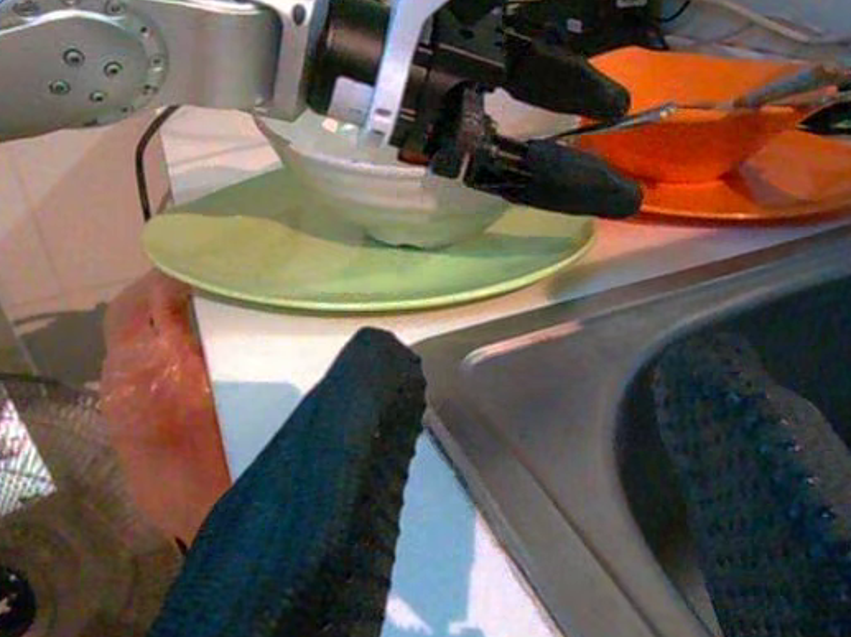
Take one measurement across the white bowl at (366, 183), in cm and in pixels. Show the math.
Actual span ≈ 10.9 cm
Opposite edges: (263, 133), (471, 235)
Apparent span = √((471 − 263)² + (235 − 133)²) = 232 px
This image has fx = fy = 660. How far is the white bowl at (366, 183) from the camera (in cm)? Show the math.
Distance from the camera = focal length × actual span ÷ apparent span = 660 × 10.9 ÷ 232 = 31.0 cm
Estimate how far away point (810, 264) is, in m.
0.342
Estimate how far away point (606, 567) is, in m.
0.189
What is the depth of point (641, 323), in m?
0.295
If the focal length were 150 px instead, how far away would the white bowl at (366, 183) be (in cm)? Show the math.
Distance from the camera = focal length × actual span ÷ apparent span = 150 × 10.9 ÷ 232 = 7.0 cm
